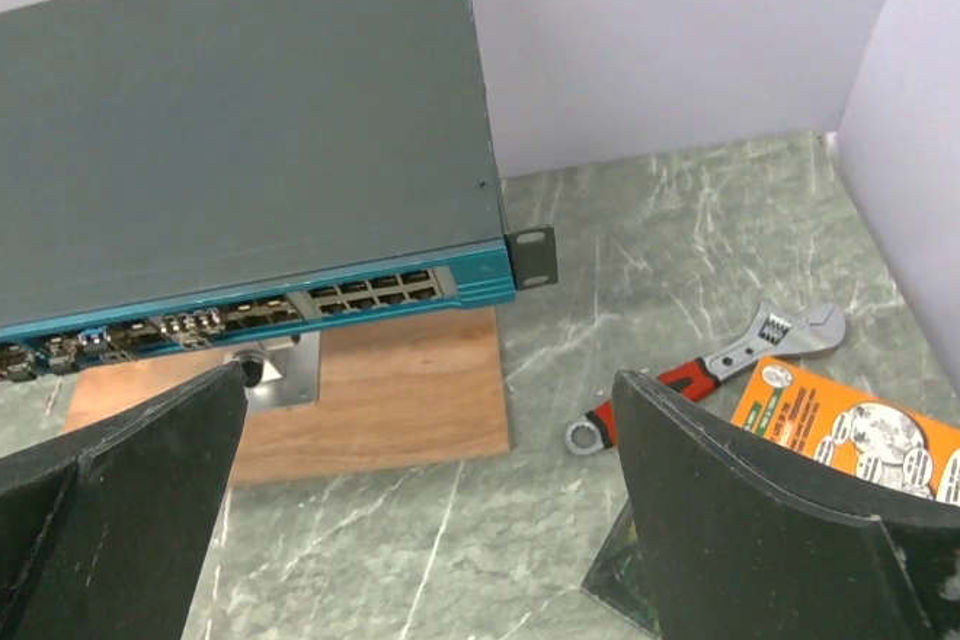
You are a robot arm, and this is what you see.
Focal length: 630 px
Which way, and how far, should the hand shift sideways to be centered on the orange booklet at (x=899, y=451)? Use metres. right: 0.323 m
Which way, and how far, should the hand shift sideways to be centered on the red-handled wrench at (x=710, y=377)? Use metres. right: 0.219 m
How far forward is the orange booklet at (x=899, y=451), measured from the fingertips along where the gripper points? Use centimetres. 12.3 cm
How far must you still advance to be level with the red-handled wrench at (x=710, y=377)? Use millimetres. 204 mm
